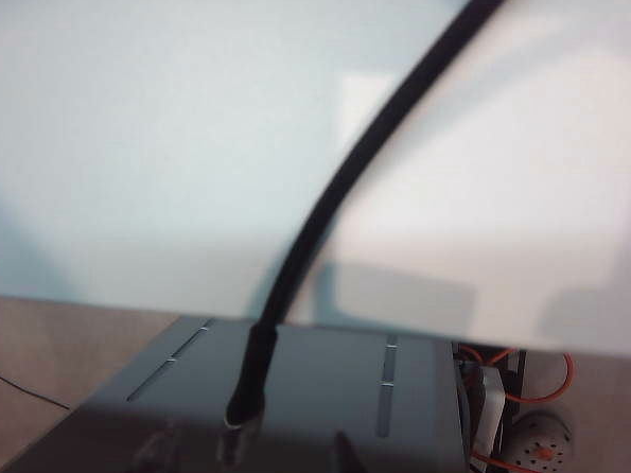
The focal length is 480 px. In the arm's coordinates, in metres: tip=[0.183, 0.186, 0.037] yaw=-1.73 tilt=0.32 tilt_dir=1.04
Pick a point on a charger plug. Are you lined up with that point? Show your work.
Charger plug: at (234, 428)
Spot straight below the gripper: (267, 407)
Gap right in the image ≈ -0.007 m
Gap up in the image ≈ -0.006 m
Image right, in the arm's axes = (cos(yaw), sin(yaw)) = (cos(-1.73), sin(-1.73)) = (-0.159, -0.987)
Image up, in the arm's axes = (-sin(yaw), cos(yaw)) = (0.987, -0.159)
Move = gap right × image right + gap up × image up = -0.007 × (-0.159, -0.987) + (-0.006) × (0.987, -0.159) = (-0.005, 0.008) m
Goal = tip + move = (0.183, 0.186) + (-0.005, 0.008) = (0.178, 0.194) m
Length of the move = √((-0.005)² + 0.008²) = 0.009 m
Lined up (within 0.02 m)? 0.009 < 0.02, so yes
